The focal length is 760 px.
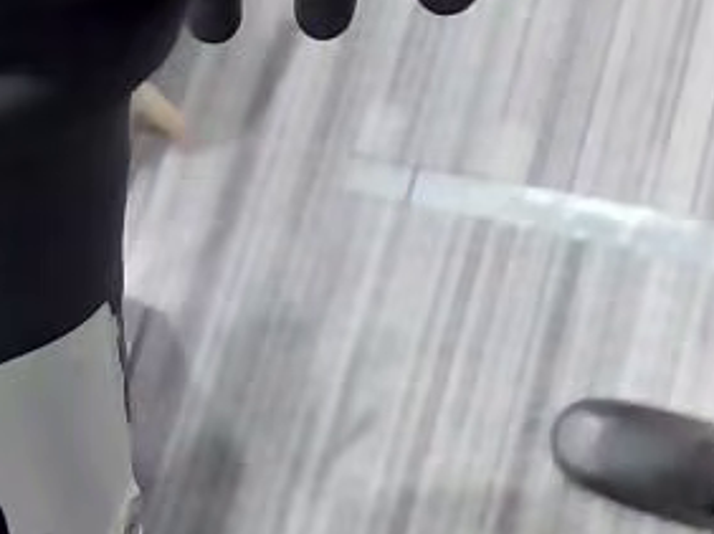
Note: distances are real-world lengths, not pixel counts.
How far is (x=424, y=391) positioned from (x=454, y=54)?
0.285 metres

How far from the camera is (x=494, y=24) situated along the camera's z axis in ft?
2.176

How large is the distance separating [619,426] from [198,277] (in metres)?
0.353

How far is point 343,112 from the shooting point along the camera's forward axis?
0.678 m

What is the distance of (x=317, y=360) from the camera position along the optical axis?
640 mm

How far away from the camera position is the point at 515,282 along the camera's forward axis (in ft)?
2.036

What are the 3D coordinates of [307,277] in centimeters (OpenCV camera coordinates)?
(-4.4, 0.8, 65.5)

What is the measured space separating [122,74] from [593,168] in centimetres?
60.4

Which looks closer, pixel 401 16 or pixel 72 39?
pixel 72 39

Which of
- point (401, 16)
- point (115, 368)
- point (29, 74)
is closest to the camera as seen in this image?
point (29, 74)

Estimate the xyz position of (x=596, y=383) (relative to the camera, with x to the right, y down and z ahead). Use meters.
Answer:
(0.170, 0.083, 0.598)

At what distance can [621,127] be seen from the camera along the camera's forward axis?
626 millimetres

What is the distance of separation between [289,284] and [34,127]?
60.7 cm

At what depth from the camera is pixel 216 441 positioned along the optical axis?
2.122ft

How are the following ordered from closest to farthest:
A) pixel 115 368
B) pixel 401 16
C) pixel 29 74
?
1. pixel 29 74
2. pixel 115 368
3. pixel 401 16

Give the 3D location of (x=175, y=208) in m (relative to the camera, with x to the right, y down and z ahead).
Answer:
(-0.171, -0.055, 0.700)

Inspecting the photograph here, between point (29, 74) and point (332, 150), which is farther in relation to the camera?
point (332, 150)

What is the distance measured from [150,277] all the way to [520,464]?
34.9 cm

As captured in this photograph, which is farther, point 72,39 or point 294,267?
point 294,267

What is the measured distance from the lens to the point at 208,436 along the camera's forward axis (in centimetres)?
64.8

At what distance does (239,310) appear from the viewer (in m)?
0.664

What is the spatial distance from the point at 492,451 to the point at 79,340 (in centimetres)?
56.4

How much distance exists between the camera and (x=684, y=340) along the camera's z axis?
0.593 meters
